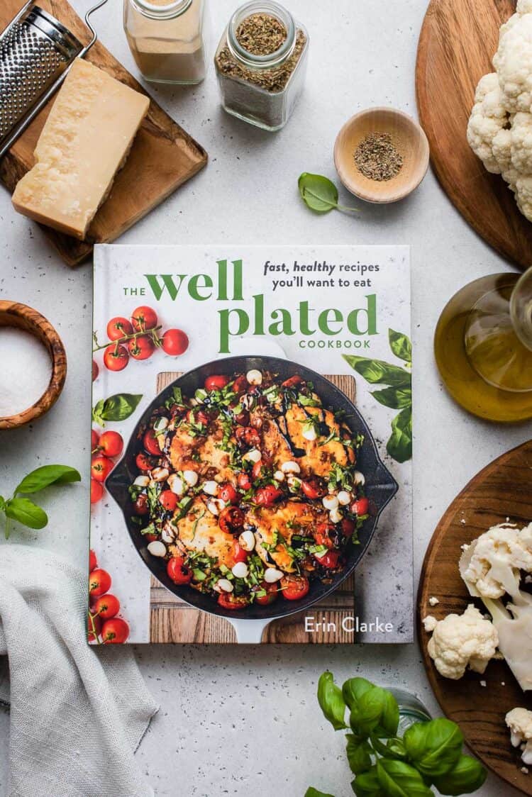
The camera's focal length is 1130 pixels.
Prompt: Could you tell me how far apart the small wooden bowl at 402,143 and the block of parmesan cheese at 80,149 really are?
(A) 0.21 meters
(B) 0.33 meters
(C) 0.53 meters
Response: (A) 0.21 meters

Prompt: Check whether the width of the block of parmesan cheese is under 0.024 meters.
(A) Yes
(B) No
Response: (B) No

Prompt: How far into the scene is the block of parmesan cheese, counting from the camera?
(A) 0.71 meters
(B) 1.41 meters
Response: (A) 0.71 meters

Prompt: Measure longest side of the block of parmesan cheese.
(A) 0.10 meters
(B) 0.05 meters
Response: (A) 0.10 meters

